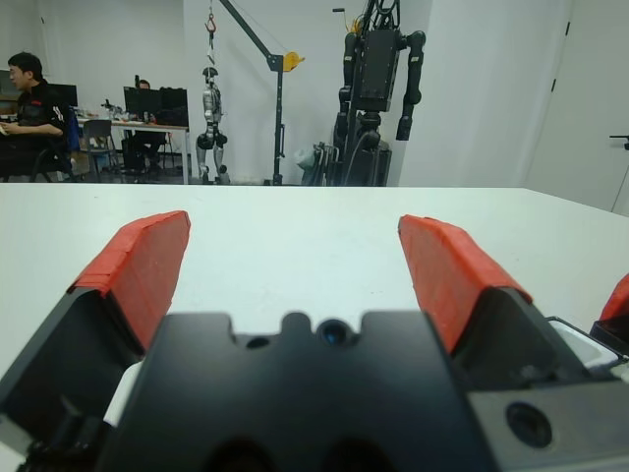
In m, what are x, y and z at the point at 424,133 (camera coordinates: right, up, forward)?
(1.061, 0.962, 2.467)

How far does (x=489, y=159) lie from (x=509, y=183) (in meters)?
0.33

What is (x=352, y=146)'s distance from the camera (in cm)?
209.9

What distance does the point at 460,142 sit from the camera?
8.265ft

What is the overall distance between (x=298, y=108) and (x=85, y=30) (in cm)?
227.2

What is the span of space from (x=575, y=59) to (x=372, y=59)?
183.5cm

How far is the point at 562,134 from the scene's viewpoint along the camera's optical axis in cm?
236.6

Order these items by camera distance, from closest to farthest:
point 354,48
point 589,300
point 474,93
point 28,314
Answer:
1. point 28,314
2. point 589,300
3. point 354,48
4. point 474,93

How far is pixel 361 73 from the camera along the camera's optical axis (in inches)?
69.28

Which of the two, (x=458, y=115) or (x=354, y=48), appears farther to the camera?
(x=458, y=115)

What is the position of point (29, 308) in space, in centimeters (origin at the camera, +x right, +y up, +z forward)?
(-21.2, -4.8, 23.2)

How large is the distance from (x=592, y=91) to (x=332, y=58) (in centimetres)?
205.3

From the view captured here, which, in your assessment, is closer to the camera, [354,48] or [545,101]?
[354,48]

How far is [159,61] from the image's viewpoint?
3.02 meters

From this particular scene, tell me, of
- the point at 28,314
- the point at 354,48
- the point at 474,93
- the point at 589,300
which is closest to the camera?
the point at 28,314

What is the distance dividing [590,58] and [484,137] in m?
0.88

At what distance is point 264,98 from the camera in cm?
277.6

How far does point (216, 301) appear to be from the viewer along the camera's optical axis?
261mm

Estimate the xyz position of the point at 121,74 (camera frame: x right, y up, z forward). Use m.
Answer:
(-1.813, 1.798, 3.027)

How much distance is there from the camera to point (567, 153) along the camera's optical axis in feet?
7.69

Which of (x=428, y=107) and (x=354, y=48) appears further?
(x=428, y=107)

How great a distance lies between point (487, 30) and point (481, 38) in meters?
0.07

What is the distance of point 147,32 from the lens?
9.573 feet
